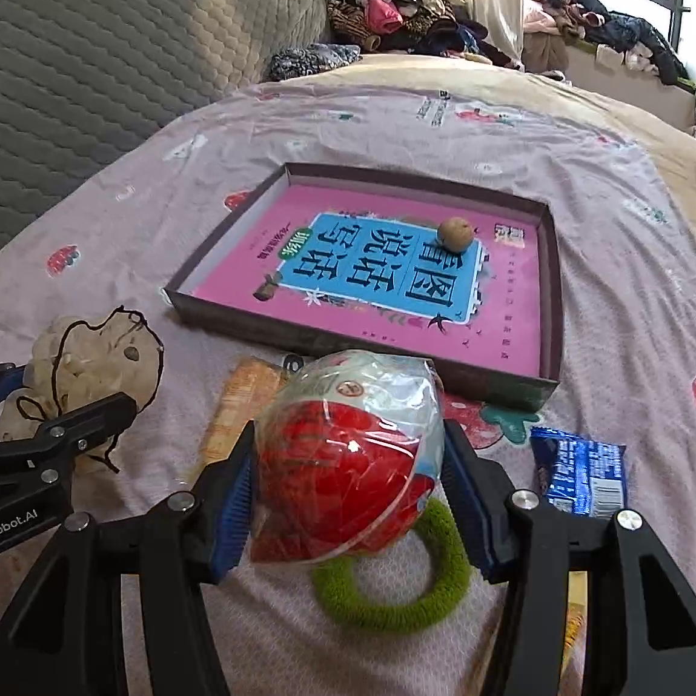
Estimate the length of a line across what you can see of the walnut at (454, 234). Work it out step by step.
Physical span ≈ 3.3 cm
Edges: (437, 229), (472, 241)
Apparent span = √((472 - 437)² + (241 - 229)²) = 37 px
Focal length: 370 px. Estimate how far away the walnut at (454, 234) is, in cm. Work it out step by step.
Depth = focal length × physical span / apparent span = 370 × 3.3 / 37 = 33.0 cm
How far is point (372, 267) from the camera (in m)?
0.320
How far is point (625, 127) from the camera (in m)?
0.714
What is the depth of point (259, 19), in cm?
86.9
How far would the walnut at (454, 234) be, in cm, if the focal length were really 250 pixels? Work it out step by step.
Depth = focal length × physical span / apparent span = 250 × 3.3 / 37 = 22.3 cm
